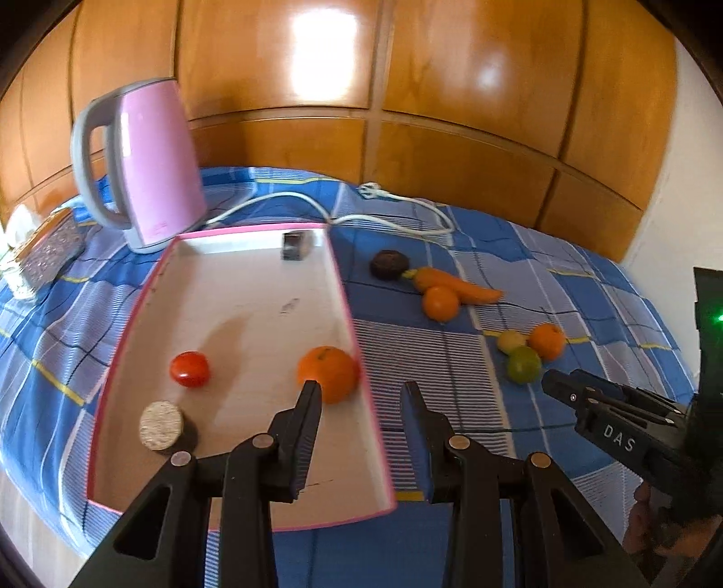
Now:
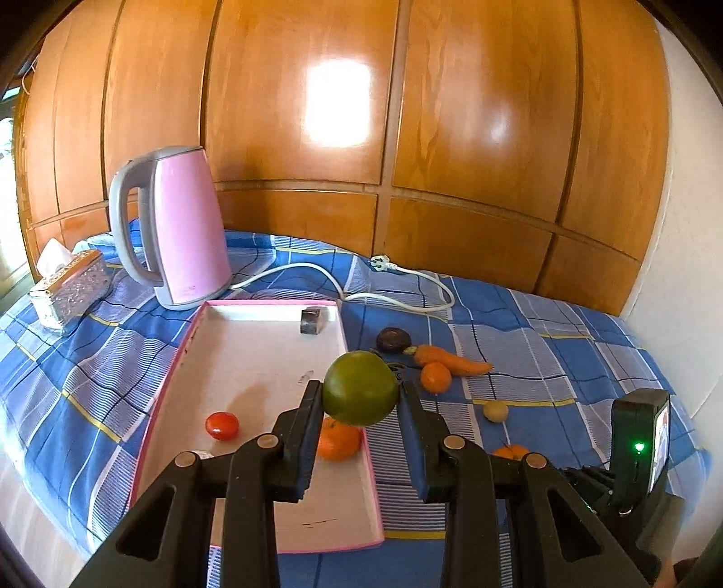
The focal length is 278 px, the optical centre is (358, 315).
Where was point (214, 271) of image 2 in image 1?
[187, 205]
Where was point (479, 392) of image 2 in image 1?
[489, 323]
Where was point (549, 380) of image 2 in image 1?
[561, 315]
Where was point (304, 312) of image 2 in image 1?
[286, 236]
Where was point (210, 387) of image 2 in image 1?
[179, 327]
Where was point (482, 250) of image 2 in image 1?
[481, 180]
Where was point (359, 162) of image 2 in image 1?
[346, 86]
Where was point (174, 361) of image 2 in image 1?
[138, 302]
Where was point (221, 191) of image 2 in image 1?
[196, 128]
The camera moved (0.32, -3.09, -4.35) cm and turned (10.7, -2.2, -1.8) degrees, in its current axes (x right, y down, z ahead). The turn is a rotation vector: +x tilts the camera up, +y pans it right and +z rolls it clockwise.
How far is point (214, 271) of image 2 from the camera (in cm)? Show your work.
Match in image 1: (187, 205)
Lens distortion: too large to triangulate
Depth by eye ≈ 38.4 cm
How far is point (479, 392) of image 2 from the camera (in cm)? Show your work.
Match in image 1: (489, 323)
Lens distortion: too large to triangulate
Depth by eye ≈ 30.5 cm
